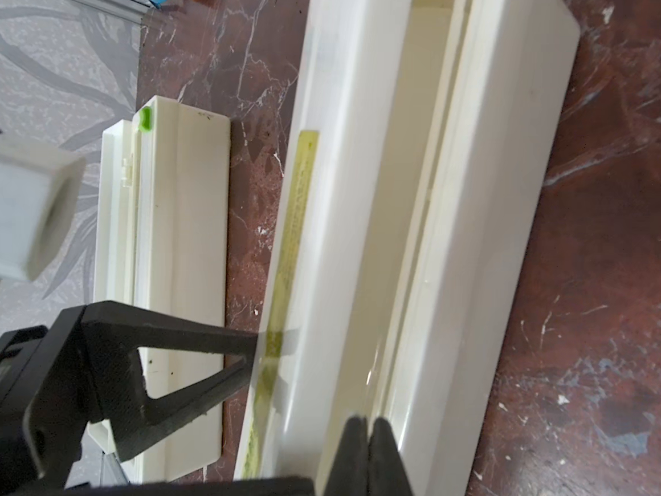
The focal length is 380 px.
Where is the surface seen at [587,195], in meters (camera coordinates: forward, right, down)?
(0.157, 0.113, -0.022)

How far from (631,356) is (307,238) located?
0.14 m

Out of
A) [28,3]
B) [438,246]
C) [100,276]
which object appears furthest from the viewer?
[28,3]

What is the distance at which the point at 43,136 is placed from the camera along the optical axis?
707mm

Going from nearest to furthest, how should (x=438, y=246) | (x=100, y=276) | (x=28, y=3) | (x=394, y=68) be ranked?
(x=394, y=68) → (x=438, y=246) → (x=100, y=276) → (x=28, y=3)

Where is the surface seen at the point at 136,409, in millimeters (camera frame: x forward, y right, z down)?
(186, -85, 66)

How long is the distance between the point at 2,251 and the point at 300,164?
0.08m

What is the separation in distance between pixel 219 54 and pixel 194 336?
37.5 centimetres

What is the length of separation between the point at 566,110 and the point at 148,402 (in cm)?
23.0

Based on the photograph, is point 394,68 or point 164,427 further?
point 164,427

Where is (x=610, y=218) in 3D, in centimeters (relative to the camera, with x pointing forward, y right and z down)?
(15.1, 11.8, -1.2)

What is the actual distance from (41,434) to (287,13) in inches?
13.04

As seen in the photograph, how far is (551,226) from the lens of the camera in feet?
0.56

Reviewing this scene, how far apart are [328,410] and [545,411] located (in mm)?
115

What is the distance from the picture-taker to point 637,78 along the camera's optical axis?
14.1 cm

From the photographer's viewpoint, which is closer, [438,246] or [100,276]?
[438,246]

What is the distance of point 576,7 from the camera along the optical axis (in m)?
0.16

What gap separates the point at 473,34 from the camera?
115 millimetres

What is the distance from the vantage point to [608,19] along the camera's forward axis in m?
0.15

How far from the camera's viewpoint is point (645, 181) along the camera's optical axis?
0.14 metres

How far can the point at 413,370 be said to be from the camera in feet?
0.47

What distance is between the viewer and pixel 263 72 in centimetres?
37.2

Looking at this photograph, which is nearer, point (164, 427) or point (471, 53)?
point (471, 53)
